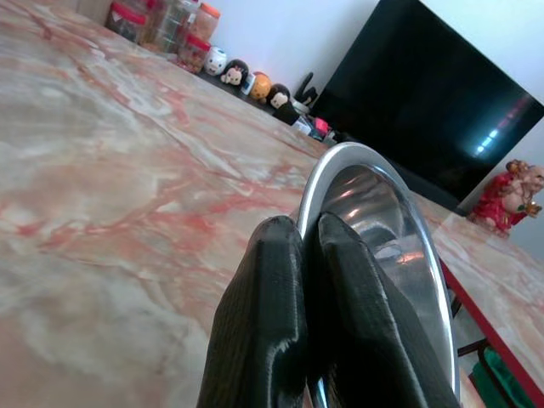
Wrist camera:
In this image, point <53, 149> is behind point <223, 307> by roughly 231 mm.
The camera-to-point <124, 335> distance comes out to 197 mm.
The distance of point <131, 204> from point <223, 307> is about 251 mm.
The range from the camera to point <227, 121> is 589 mm.
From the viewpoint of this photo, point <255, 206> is 397 mm away.
